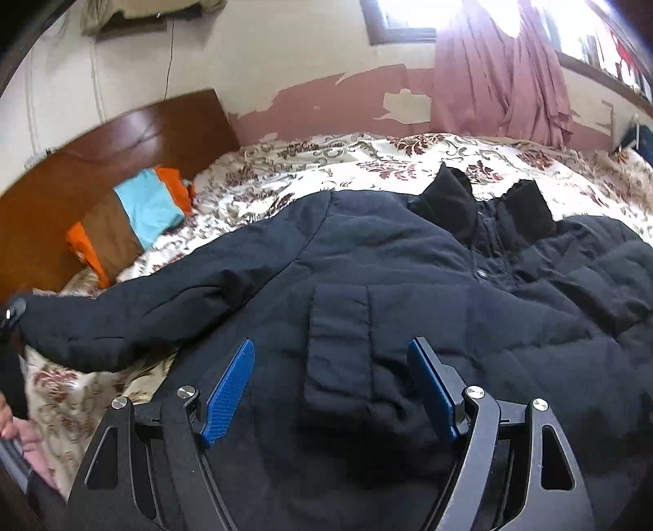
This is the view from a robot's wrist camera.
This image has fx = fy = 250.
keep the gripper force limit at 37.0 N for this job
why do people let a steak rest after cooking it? resting helps the meat hold on to its juices when you cut it.
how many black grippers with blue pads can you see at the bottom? two
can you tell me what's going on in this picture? a dark padded jacket is spread out in front of two black grippers with blue pads, on a bed with a floral cover and a wooden headboard.
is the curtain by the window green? no, the curtain is pink.
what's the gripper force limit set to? 37.0 N
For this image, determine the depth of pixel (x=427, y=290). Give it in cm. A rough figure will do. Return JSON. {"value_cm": 19}
